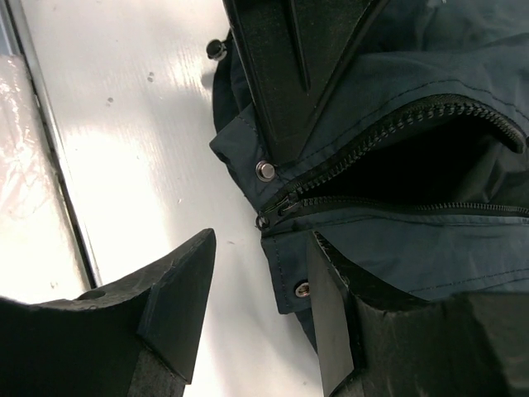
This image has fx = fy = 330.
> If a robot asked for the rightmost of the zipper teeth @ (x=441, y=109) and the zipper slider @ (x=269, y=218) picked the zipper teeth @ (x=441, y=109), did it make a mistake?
no
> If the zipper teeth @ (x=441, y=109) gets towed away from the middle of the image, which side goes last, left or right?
left
